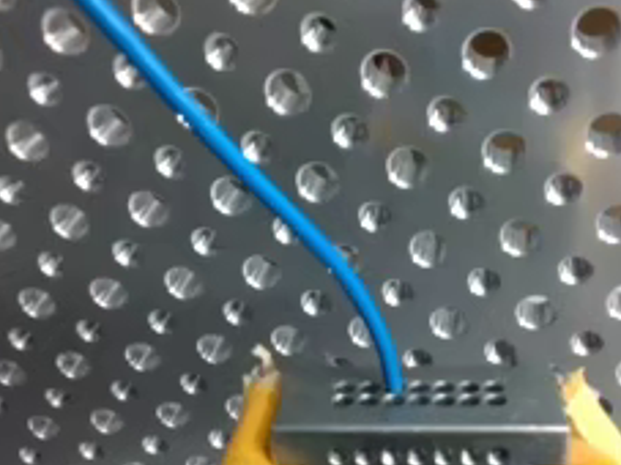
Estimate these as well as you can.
Input: Guess how far the grey connector seen at [411, 436] is from the lens.
Output: approximately 0.111 m
Input: What is the depth value of the point at [616, 444]?
Output: approximately 0.114 m
Input: Between the point at [47, 373] and the point at [376, 132], which is further from where the shot was taken?
Output: the point at [47, 373]
